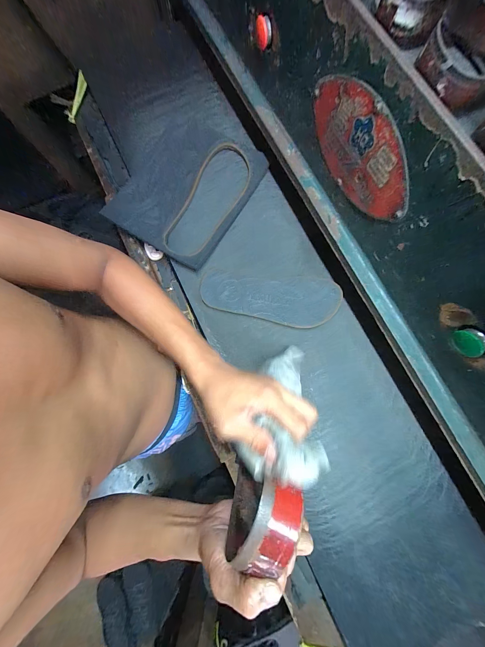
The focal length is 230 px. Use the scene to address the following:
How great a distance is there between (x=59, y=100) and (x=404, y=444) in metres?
1.241

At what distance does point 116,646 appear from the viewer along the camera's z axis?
75.8 cm

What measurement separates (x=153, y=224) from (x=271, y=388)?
0.488 metres

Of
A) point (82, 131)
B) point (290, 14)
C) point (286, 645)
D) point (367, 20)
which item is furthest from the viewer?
point (286, 645)

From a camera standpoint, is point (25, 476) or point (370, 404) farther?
point (370, 404)

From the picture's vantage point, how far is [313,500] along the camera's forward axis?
0.450 m

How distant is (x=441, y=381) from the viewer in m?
0.389

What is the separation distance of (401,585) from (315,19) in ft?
2.954

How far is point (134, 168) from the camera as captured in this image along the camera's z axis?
1.974ft

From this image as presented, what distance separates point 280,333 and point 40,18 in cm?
113.0

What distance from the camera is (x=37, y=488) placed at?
19.3 centimetres

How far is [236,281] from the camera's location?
533mm

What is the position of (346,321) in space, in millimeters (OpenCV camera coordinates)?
(223, -4, 503)

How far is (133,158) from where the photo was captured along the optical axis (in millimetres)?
609

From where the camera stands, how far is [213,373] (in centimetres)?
28.1

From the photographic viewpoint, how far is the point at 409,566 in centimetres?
42.7

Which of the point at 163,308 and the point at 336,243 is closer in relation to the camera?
the point at 163,308

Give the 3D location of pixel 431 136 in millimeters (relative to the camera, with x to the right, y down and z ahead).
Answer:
(200, -198, 249)

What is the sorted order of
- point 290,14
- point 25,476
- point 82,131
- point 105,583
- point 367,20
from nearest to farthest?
point 25,476 < point 367,20 < point 290,14 < point 82,131 < point 105,583

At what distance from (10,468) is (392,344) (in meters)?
0.513

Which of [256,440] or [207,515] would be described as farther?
[207,515]

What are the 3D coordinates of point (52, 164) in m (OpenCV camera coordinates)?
(-0.782, -0.652, 0.965)

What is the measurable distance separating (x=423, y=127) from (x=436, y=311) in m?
0.229
